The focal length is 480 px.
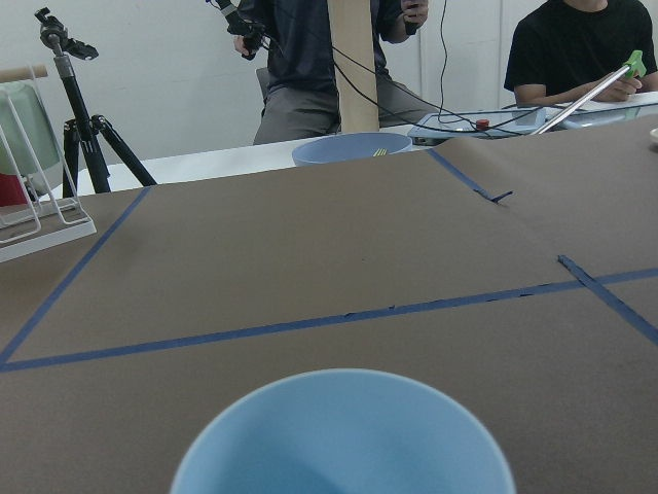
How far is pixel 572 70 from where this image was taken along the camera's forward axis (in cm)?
156.8

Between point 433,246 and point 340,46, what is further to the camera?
point 340,46

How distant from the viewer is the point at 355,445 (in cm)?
14.0

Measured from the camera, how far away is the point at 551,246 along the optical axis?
37.6cm

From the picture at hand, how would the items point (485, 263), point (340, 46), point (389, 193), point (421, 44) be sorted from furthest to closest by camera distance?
point (421, 44) > point (340, 46) > point (389, 193) > point (485, 263)

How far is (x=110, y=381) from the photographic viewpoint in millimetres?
288

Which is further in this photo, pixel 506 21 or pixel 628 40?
pixel 506 21

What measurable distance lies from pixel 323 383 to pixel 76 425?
0.19 meters

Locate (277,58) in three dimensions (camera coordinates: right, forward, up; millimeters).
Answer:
(-172, 1570, 629)

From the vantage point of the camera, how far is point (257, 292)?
0.36 meters

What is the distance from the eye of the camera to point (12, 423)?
0.26 meters

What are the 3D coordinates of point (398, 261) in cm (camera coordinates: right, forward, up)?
(5.5, 38.3, -1.0)

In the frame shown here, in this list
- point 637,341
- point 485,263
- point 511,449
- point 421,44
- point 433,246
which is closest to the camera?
point 511,449

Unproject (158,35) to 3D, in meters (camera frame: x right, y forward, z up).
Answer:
(-0.806, 2.254, 1.011)

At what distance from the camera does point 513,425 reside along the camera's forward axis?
0.730 ft

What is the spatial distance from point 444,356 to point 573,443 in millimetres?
79

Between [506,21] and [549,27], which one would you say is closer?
[549,27]

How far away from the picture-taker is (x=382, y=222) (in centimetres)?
45.8

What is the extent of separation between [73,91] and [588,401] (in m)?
0.82

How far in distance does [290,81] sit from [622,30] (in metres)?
1.09

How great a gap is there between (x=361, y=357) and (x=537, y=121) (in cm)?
96.8

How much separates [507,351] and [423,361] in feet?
0.16

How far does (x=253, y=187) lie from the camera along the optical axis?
2.005 ft
